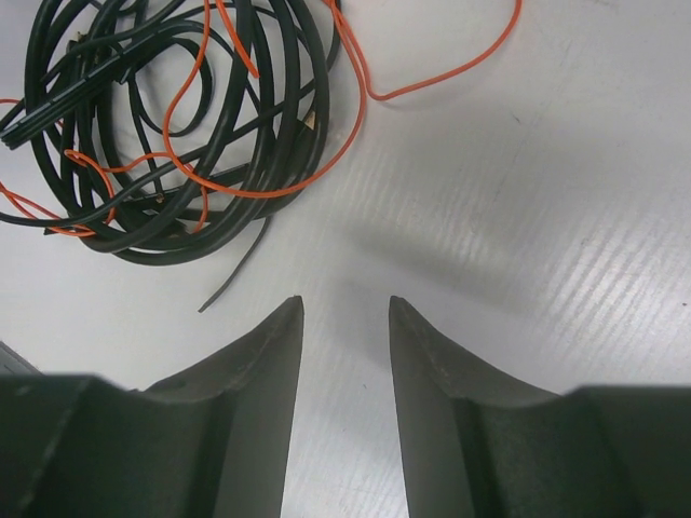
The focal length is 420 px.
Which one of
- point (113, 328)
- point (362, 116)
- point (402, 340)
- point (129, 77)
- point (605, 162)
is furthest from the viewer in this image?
point (113, 328)

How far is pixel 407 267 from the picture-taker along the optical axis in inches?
6.65

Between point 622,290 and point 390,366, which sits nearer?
point 622,290

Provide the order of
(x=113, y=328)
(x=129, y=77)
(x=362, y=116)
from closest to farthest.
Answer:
1. (x=362, y=116)
2. (x=129, y=77)
3. (x=113, y=328)

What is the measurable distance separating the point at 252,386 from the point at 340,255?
0.351 feet

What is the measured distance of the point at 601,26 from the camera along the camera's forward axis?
0.456 ft

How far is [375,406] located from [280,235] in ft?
0.279

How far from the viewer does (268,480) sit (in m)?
0.091

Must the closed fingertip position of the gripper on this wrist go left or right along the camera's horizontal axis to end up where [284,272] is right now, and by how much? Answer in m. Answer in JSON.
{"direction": "left", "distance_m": 0.027}

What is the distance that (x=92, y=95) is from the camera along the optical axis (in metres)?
0.194

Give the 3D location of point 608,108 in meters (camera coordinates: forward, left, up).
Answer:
(0.140, -0.088, 0.052)

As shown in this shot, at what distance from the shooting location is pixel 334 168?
6.98 inches

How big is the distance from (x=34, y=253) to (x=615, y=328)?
0.304 meters

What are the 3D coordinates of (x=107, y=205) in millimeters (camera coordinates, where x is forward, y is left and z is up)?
(176, 101, 25)

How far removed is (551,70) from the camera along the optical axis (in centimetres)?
14.5

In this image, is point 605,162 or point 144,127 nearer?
point 605,162

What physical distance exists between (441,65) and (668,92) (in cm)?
7.5

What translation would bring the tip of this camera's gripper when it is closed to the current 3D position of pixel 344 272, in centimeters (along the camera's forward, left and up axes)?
(3.0, -0.1, 1.4)

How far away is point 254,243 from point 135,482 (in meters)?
0.155

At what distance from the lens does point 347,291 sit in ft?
0.588

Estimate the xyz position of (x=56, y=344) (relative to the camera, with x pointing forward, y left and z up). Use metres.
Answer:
(0.251, 0.174, -0.048)

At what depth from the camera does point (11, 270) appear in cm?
26.2

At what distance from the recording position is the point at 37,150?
0.197m

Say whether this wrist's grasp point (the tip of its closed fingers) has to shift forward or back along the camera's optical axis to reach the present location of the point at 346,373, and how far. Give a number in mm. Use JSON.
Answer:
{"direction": "forward", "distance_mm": 33}

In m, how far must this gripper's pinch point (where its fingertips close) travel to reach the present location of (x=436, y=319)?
0.041

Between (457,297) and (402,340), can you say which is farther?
(457,297)

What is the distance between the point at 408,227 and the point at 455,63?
2.50 inches
